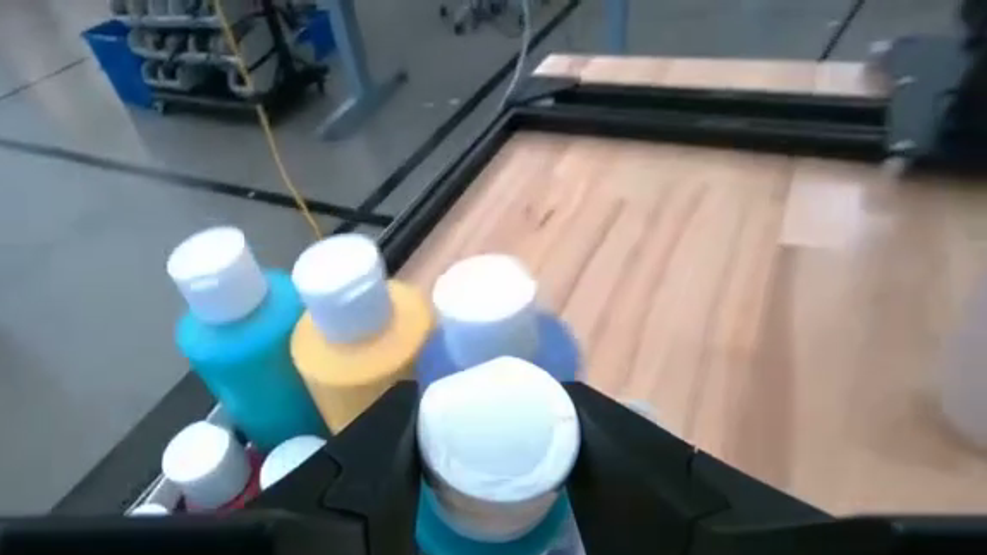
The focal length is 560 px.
In the robot's view, is the white cap at (214, 267) wider than 1.1 cm?

Yes

So if the blue bottle at (236, 325) were to go to where the white cap at (214, 267) is, what's that move in the camera's left/right, up/down and forward/back? [centimetres]

0.4 cm to the left, 2.0 cm up, 1.0 cm back

